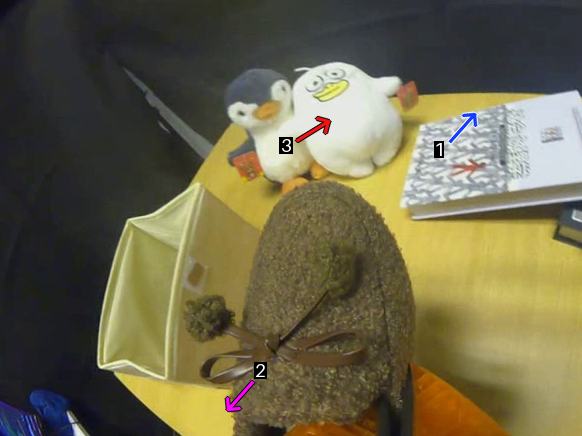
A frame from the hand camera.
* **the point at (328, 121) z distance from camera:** 42.9 cm.
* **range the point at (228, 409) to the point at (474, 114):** 59.6 cm.
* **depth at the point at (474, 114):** 38.0 cm.
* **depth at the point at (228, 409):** 38.8 cm.
